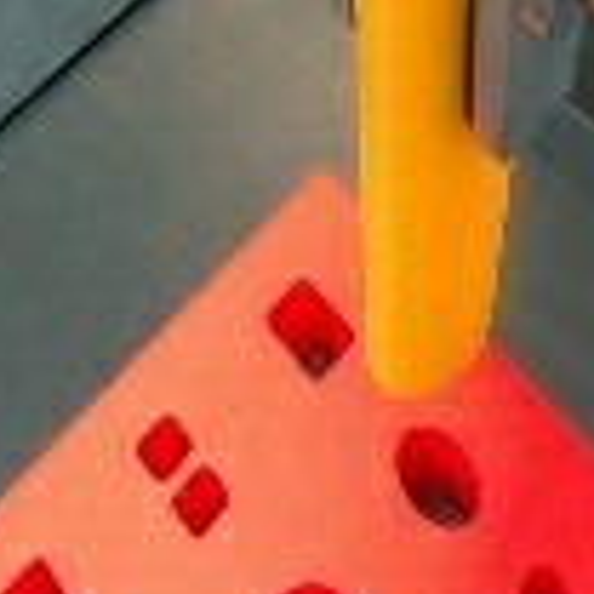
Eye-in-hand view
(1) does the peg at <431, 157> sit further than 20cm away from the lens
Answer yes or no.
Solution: no
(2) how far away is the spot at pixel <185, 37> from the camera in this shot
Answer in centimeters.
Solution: around 53.0cm
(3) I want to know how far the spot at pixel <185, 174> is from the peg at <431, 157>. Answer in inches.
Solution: around 13.9in
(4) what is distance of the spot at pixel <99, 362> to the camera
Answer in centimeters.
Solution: around 44.9cm
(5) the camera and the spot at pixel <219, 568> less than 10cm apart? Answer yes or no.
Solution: no
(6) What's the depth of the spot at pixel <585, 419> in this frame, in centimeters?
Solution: around 39.8cm
